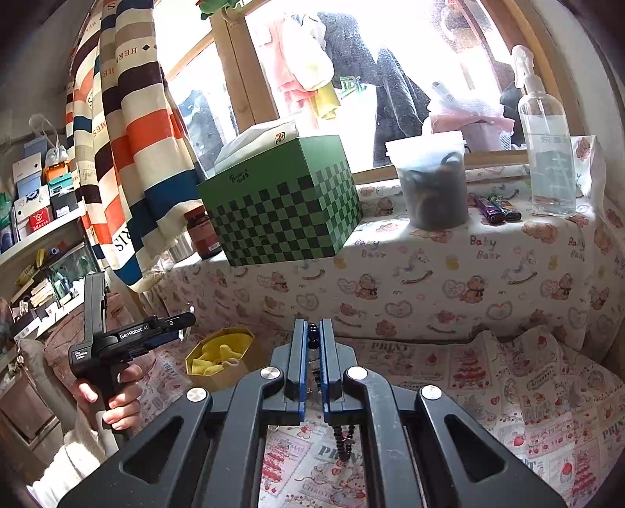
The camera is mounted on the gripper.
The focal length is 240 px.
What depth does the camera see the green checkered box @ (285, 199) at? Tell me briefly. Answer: Roughly 0.252 m.
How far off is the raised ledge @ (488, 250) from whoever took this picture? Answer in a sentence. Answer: I'd estimate 0.202 m.
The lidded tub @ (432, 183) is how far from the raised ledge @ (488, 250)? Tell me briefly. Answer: Straight line: 0.093 m.
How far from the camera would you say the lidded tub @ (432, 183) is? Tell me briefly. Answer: 0.220 m from the camera.
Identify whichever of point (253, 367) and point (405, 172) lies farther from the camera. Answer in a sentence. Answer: Point (253, 367) sits farther back.
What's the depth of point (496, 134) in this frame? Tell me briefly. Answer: Close to 0.296 m.
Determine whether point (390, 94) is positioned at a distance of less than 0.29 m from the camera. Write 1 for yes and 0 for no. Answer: 0
